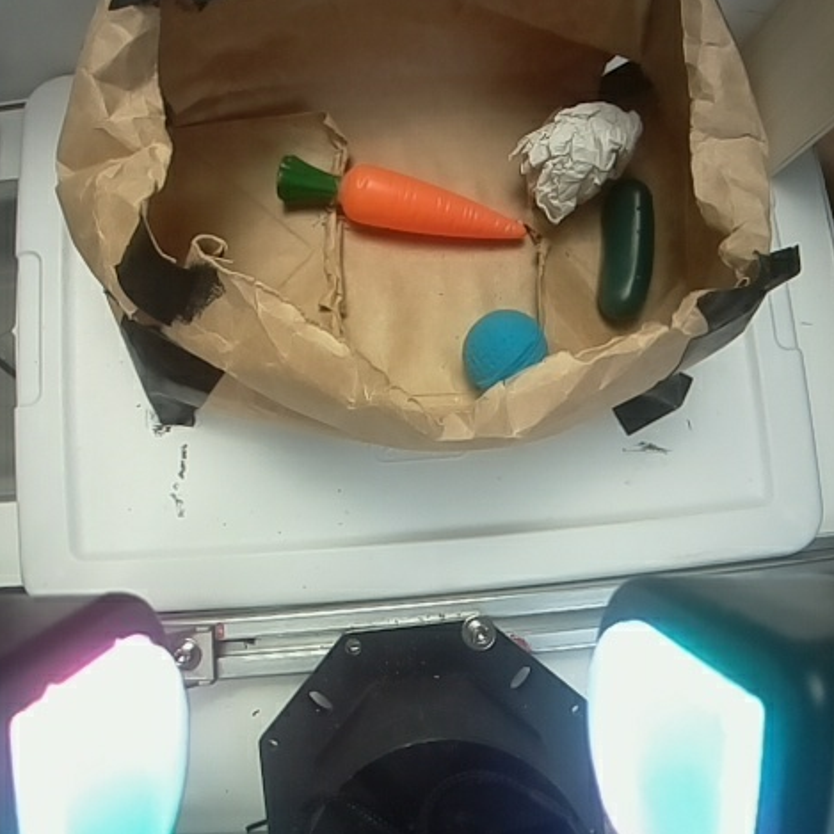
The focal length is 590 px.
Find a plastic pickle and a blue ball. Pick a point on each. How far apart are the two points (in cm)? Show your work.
Plastic pickle: pixel (625, 251), depth: about 28.5 cm
Blue ball: pixel (502, 345), depth: about 26.9 cm
Difference in the image plane: about 8.2 cm
Depth difference = 28.5 - 26.9 = 1.6 cm
Straight-line distance = sqrt(difference in the image plane^2 + depth difference^2) = sqrt(8.2^2 + 1.6^2) = 8.4 cm
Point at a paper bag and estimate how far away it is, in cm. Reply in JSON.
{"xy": [107, 144], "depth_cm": 19.8}
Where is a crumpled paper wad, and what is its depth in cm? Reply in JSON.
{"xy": [578, 159], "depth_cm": 25.8}
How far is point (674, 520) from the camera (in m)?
0.292
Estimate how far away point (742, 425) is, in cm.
29.8
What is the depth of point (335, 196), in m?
0.294
